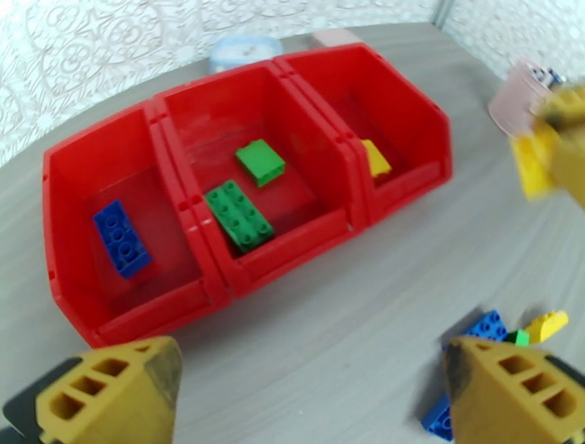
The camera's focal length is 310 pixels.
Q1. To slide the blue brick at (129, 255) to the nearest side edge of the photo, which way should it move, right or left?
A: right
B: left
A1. B

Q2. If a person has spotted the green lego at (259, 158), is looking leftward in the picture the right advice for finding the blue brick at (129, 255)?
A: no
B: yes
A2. B

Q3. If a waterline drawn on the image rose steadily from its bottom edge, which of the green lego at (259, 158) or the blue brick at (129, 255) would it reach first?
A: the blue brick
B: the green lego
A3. A

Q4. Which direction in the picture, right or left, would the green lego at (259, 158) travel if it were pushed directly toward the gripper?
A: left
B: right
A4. B

